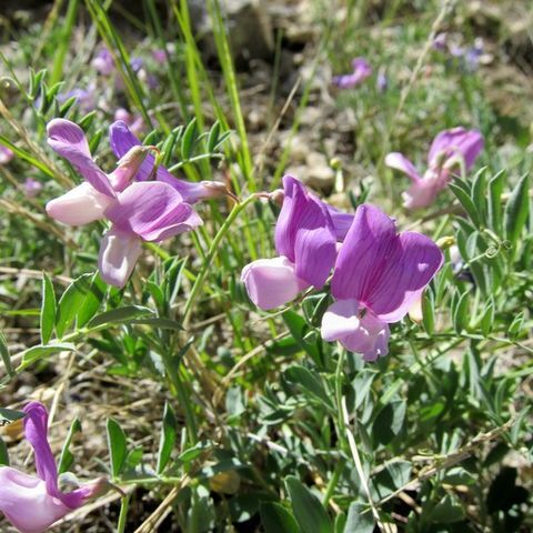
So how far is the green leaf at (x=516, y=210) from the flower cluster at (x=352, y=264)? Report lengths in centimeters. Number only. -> 6.9
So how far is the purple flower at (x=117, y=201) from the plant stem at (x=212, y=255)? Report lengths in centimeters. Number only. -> 3.0
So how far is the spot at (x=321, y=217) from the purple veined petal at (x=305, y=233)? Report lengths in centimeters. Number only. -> 0.4
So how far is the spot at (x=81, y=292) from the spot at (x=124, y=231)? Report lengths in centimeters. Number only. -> 1.7
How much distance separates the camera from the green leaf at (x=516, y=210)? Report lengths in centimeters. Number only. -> 27.0
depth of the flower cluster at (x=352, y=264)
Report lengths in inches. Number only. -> 8.6
